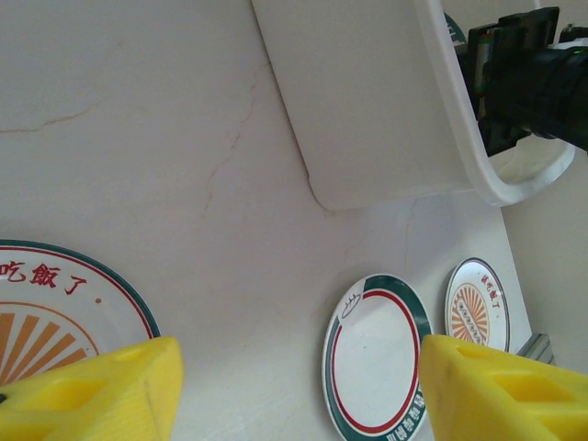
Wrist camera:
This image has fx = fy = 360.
1. From where this photo was taken, how far away is the orange-centred plate seen at 46,312?
A) 8.5 inches B) 3.6 inches C) 5.5 inches D) 13.1 inches
A) 8.5 inches
2. What's the camera's distance to the surface at 223,205?
A) 12.1 inches B) 6.2 inches
A) 12.1 inches
3. Camera distance of the countertop seen at 138,138?
A) 10.7 inches B) 5.7 inches
A) 10.7 inches
